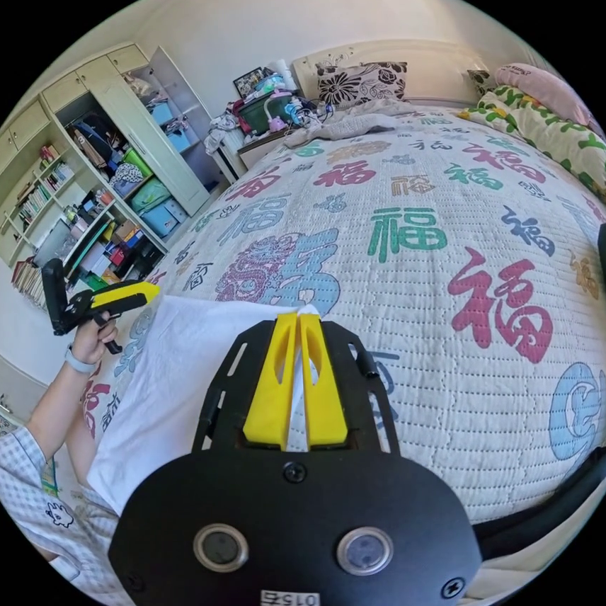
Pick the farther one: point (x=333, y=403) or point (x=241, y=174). Point (x=241, y=174).
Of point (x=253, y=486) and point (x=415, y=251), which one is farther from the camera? Point (x=415, y=251).
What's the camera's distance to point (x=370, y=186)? 322 mm.
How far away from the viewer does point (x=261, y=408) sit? 64 mm.
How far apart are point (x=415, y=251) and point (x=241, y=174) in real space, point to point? 2068 mm.
